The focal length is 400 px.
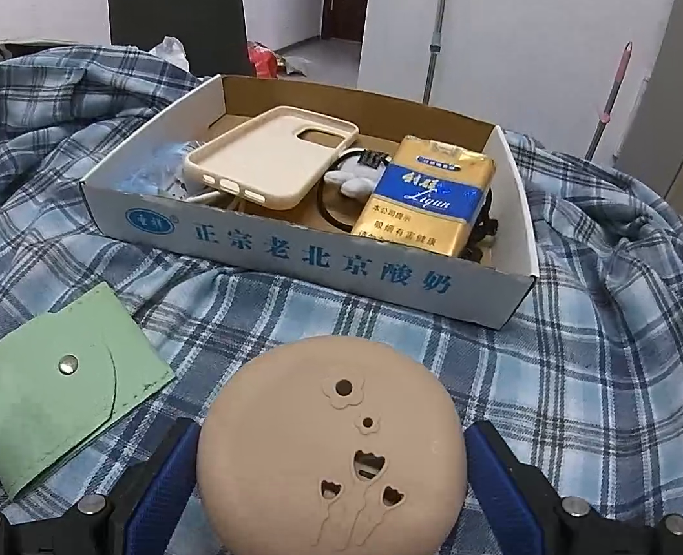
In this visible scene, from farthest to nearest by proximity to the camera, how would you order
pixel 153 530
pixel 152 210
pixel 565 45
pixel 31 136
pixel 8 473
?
pixel 565 45 > pixel 31 136 > pixel 152 210 > pixel 8 473 > pixel 153 530

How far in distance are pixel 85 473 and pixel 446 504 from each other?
0.439ft

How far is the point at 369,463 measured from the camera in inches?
4.08

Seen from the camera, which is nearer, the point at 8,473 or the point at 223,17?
the point at 8,473

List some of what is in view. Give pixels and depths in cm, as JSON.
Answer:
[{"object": "metal snap", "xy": [68, 364], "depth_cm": 14.2}]

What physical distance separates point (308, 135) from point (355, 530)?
28.4 centimetres

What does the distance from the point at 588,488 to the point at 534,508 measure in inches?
4.19

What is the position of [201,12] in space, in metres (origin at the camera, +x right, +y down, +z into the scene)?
(-0.350, -0.699, 0.817)

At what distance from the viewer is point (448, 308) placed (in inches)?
7.45

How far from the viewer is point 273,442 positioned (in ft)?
0.34

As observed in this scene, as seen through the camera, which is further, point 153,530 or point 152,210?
point 152,210

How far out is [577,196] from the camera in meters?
0.28

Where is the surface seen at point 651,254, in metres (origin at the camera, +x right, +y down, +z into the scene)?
(0.199, -0.021, 0.199)

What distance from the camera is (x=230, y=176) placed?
8.03 inches

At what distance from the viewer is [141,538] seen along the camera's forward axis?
0.06 m

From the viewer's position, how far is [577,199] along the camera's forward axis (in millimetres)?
282

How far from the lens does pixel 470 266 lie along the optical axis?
0.17 meters

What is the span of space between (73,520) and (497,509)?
0.10 meters
